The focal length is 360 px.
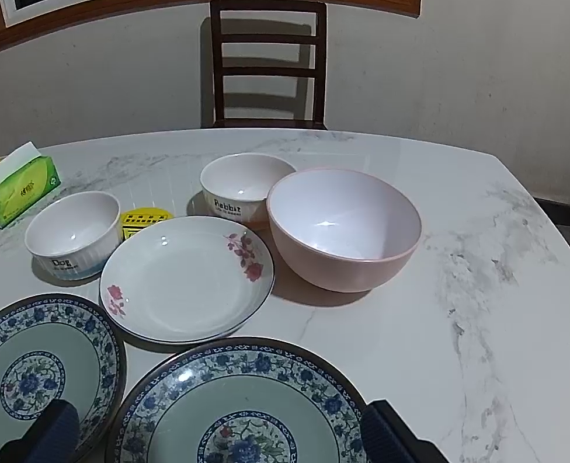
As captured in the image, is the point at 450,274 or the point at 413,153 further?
the point at 413,153

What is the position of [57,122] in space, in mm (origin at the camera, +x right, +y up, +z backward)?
(-814, 452, -1108)

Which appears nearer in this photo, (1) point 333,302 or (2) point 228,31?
(1) point 333,302

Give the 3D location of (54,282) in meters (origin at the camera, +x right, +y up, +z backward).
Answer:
(-0.262, -0.051, -0.347)

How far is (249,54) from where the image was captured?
1.115m

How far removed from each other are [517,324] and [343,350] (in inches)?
8.89

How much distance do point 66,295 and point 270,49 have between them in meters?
1.078

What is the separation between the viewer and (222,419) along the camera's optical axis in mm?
242

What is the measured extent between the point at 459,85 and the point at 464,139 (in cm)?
24.3

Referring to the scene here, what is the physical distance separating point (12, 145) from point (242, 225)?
1.290m

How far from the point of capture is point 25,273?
13.99 inches

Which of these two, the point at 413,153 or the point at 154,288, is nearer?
the point at 154,288

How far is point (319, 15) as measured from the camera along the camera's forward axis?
38.03 inches

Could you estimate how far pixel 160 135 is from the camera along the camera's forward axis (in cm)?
66.4

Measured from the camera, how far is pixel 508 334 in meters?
0.336

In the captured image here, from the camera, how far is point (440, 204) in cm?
52.5

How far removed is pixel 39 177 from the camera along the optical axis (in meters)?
0.471
